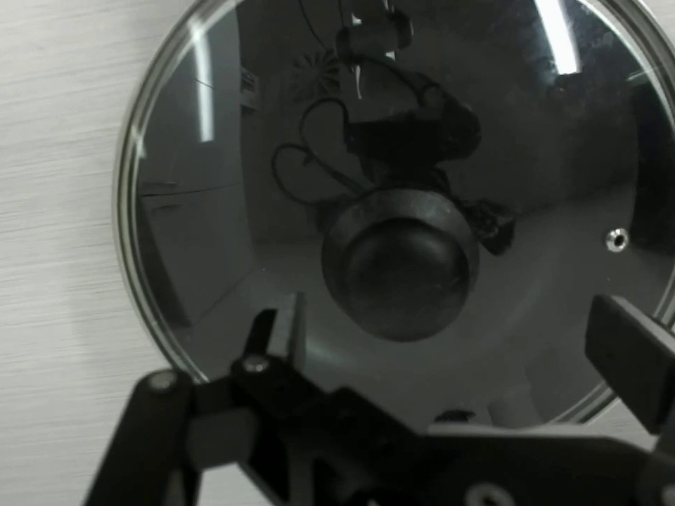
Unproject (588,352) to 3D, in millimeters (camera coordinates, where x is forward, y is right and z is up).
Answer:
(160, 79, -31)

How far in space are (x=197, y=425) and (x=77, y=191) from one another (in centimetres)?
29.1

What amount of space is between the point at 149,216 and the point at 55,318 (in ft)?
0.567

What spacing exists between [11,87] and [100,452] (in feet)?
0.884

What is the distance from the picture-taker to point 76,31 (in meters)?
0.318

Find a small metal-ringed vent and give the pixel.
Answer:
(616, 239)

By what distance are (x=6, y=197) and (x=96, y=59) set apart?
114mm

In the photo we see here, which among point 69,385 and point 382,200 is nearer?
point 382,200

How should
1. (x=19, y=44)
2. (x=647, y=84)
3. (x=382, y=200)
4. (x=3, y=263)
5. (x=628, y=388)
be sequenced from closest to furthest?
(x=628, y=388)
(x=382, y=200)
(x=647, y=84)
(x=19, y=44)
(x=3, y=263)

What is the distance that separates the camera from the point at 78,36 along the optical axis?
12.57 inches

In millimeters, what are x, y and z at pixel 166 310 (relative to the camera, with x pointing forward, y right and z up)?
(263, -86, -29)

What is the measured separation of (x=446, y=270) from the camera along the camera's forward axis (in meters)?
0.176

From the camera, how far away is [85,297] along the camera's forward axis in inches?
14.46

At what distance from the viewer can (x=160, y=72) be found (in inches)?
8.51

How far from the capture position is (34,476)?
0.414m

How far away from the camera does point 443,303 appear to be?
178mm

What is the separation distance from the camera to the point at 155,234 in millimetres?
264

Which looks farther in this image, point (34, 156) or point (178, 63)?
point (34, 156)
